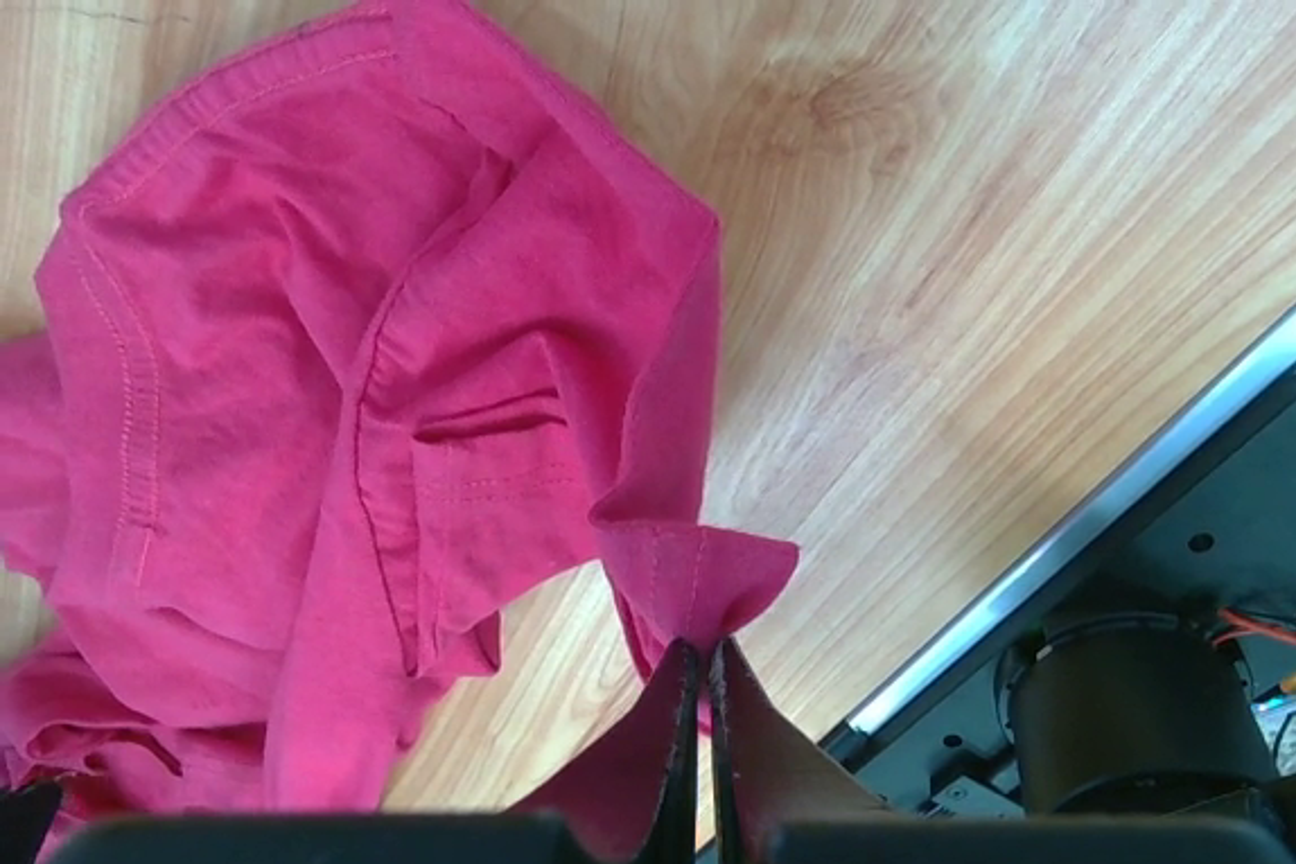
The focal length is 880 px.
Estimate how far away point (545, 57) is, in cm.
19.4
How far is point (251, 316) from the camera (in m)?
0.236
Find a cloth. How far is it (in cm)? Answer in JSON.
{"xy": [369, 371], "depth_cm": 23.3}
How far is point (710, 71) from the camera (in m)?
0.191
